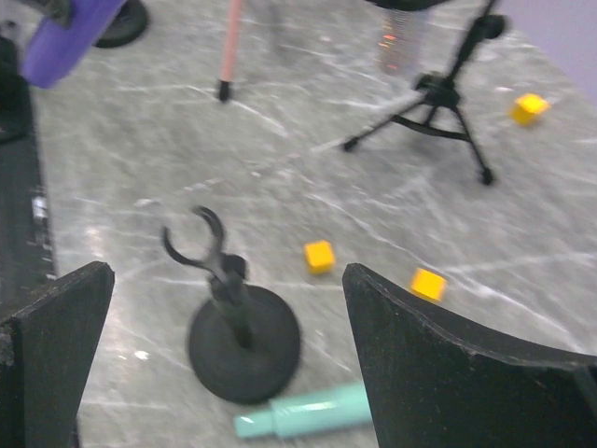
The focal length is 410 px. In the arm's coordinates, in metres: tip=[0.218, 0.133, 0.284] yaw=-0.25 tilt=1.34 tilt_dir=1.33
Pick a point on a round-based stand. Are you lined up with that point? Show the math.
Round-based stand: pixel (242, 373)
Spot straight below the gripper: (246, 367)
Error right in the picture ≈ -0.004 m
Error up in the picture ≈ -0.006 m
Picture right, in the arm's axes = (cos(yaw), sin(yaw)) = (cos(-0.25), sin(-0.25)) = (0.969, -0.247)
Picture up, in the arm's axes = (-sin(yaw), cos(yaw)) = (0.247, 0.969)
Move = error right · picture right + error up · picture up = -0.004 · (0.969, -0.247) + (-0.006) · (0.247, 0.969) = (-0.005, -0.005) m
Goal = tip + move = (0.218, 0.133) + (-0.005, -0.005) = (0.213, 0.128) m
Length of the move = √((-0.005)² + (-0.005)²) = 0.007 m
Lined up (within 0.02 m)? 0.007 < 0.02, so yes
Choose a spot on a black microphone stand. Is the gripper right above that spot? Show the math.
Black microphone stand: pixel (435, 84)
Spot straight below the gripper: (246, 367)
Error right in the picture ≈ 0.211 m
Error up in the picture ≈ 0.284 m
Picture right, in the arm's axes = (cos(yaw), sin(yaw)) = (cos(-0.25), sin(-0.25)) = (0.969, -0.247)
Picture up, in the arm's axes = (-sin(yaw), cos(yaw)) = (0.247, 0.969)
Move = error right · picture right + error up · picture up = 0.211 · (0.969, -0.247) + 0.284 · (0.247, 0.969) = (0.275, 0.223) m
Goal = tip + move = (0.218, 0.133) + (0.275, 0.223) = (0.493, 0.356) m
Length of the move = √(0.275² + 0.223²) = 0.354 m
Lined up (within 0.02 m)? 0.354 ≥ 0.02, so no
